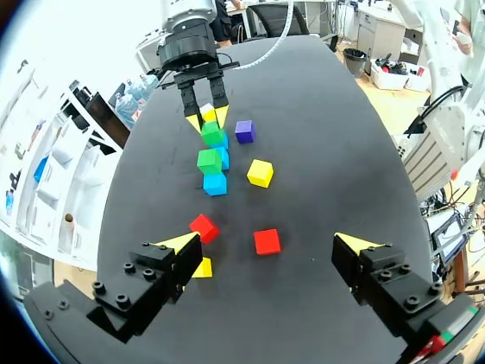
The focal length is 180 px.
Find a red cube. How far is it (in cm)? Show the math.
Pixel: (267, 242)
Opposite edges: (255, 244), (279, 240)
Size in the image = √((279 − 255)² + (244 − 240)²) = 24 px
Real size ≈ 3.2 cm
Distance = focal length × real size ÷ size in the image = 180 × 3.2 ÷ 24 = 24.0 cm
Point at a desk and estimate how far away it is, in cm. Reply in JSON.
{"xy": [328, 156], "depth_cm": 31.0}
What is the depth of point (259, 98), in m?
0.419
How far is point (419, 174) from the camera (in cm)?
48.5
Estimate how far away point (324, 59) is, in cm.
49.4
